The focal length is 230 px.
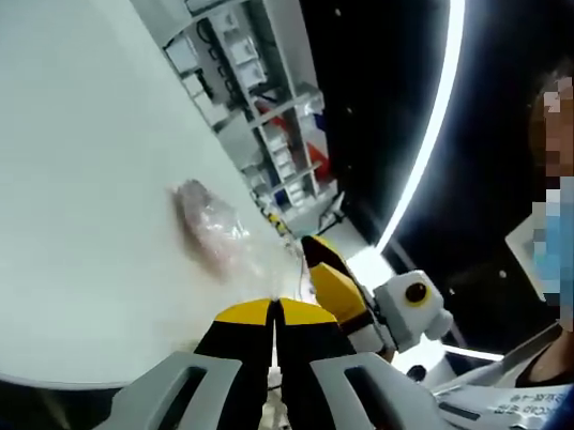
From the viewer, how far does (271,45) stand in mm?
2087

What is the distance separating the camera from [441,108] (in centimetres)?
171.0

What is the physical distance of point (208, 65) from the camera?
2.291 metres

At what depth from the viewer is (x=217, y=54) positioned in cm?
221.3

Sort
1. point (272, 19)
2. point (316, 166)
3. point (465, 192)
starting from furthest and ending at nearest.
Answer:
point (316, 166) > point (465, 192) > point (272, 19)

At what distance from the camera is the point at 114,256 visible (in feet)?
0.296

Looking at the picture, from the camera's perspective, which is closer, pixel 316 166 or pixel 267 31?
pixel 267 31

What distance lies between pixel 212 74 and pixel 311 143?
8.803 ft

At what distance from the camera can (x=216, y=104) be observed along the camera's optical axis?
2.595 meters

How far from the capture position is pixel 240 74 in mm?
2014

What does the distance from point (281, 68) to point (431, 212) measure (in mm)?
3145

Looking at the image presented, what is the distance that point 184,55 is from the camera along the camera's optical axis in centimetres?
176.9

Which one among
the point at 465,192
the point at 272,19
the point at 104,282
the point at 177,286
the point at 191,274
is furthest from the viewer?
the point at 465,192

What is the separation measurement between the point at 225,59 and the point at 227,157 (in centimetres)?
173.8

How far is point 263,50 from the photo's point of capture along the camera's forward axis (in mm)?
2358

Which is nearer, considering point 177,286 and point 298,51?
point 177,286

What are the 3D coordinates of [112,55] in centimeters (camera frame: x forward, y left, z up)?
(18.5, 24.1, 22.0)

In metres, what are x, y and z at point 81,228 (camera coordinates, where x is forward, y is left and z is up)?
(0.074, 0.096, -0.008)

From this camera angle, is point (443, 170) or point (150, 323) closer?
point (150, 323)

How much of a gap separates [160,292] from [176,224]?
89 mm

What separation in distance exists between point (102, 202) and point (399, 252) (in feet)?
18.018

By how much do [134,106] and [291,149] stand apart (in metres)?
4.146

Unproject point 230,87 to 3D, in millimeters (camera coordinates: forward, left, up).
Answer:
(2707, 761, 1754)
